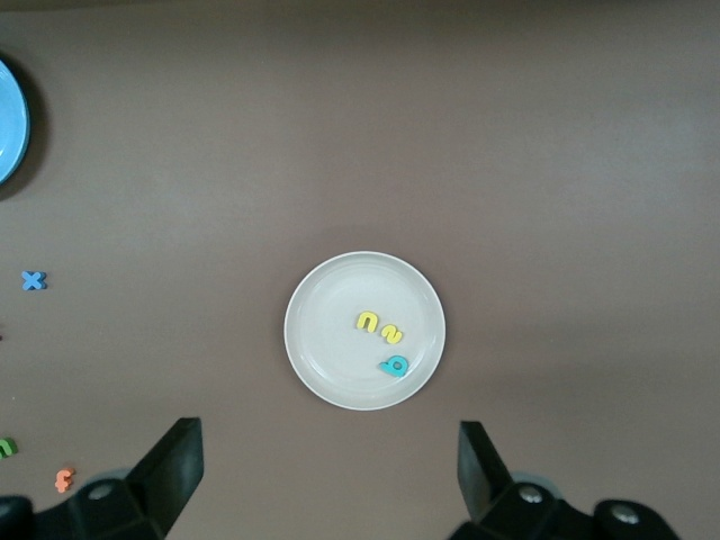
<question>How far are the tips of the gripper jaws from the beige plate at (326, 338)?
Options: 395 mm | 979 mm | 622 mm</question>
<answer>395 mm</answer>
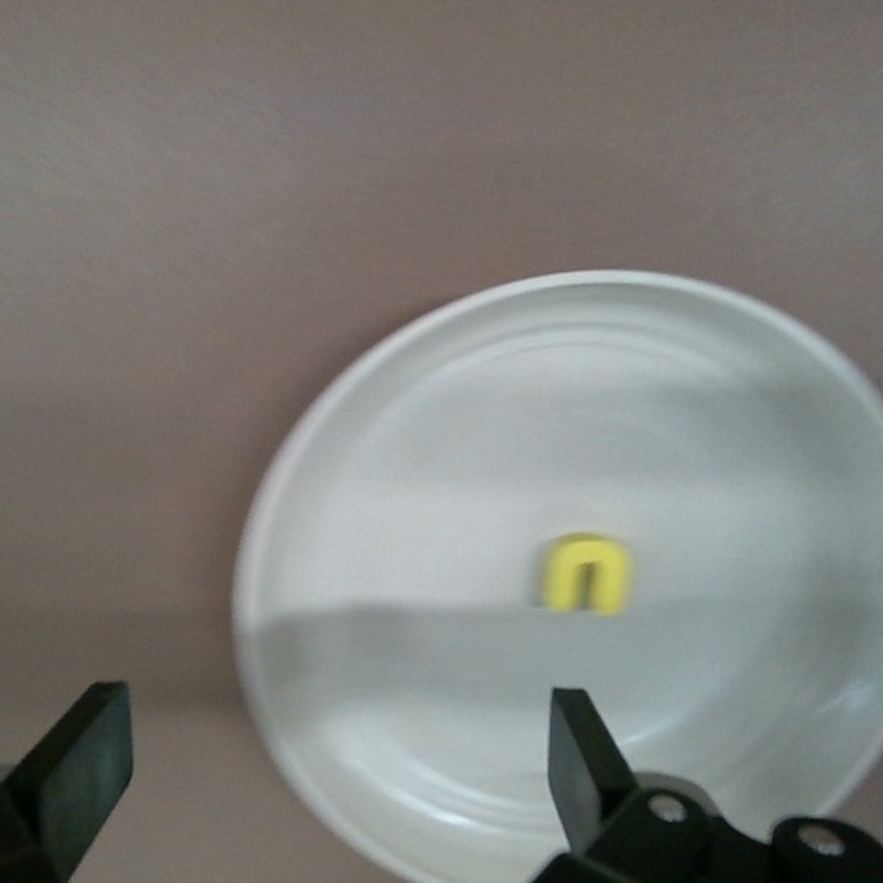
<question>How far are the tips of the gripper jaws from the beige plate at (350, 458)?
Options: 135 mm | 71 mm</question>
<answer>71 mm</answer>
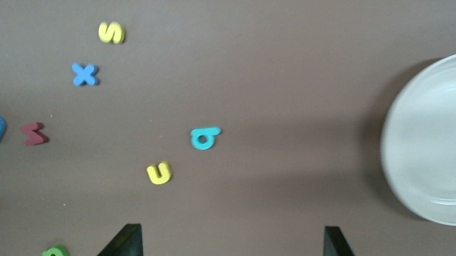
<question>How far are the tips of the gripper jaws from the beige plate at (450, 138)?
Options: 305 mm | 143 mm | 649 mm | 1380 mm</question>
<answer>305 mm</answer>
